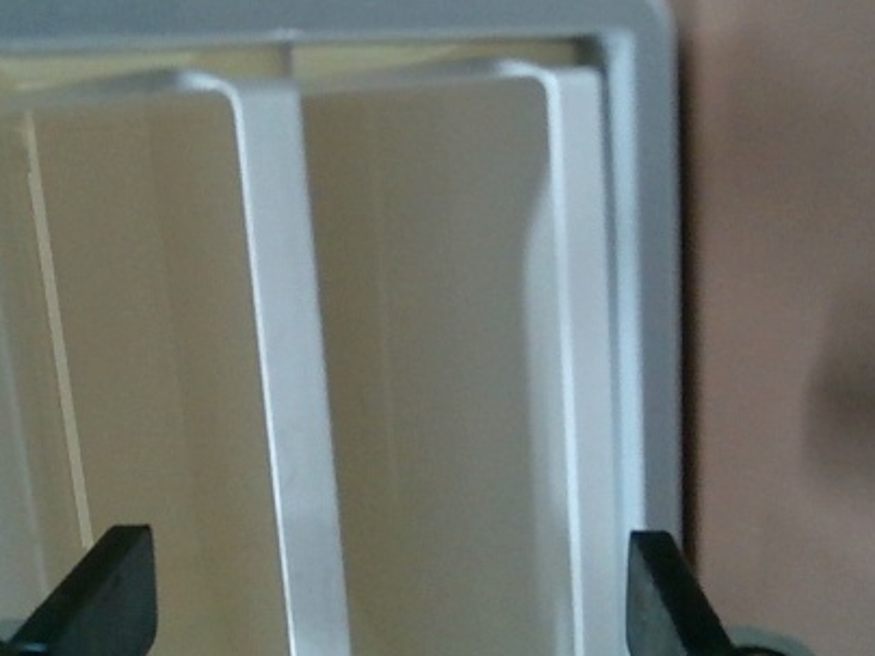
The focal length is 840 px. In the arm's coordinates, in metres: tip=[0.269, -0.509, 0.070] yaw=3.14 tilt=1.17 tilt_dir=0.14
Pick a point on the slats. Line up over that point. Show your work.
Slats: pixel (284, 384)
Spot straight below the gripper: (705, 496)
Offset right in the picture: about -0.013 m
Offset up in the picture: about 0.038 m
Picture right, in the arm's axes = (cos(yaw), sin(yaw)) = (cos(3.14), sin(3.14)) = (-1.000, 0.002)
Picture up, in the arm's axes = (-sin(yaw), cos(yaw)) = (-0.002, -1.000)
Move = offset right * picture right + offset up * picture up = -0.013 * (-1.000, 0.002) + 0.038 * (-0.002, -1.000) = (0.013, -0.038) m
New position = tip + move = (0.269, -0.509) + (0.013, -0.038) = (0.282, -0.547) m
Length of the move = sqrt(0.013^2 + (-0.038)^2) = 0.040 m
Lined up already (within 0.02 m)? 0.040 >= 0.02, so no
